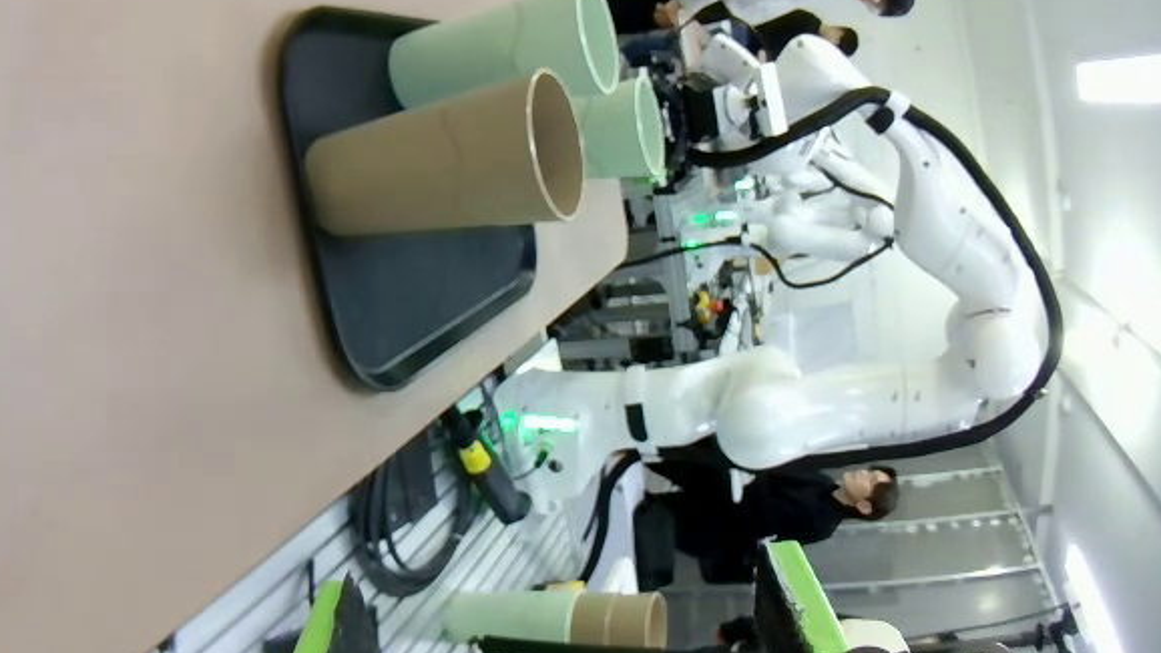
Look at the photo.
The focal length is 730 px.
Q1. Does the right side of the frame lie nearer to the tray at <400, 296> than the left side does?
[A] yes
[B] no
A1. B

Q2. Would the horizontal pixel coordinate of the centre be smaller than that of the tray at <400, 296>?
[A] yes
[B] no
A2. B

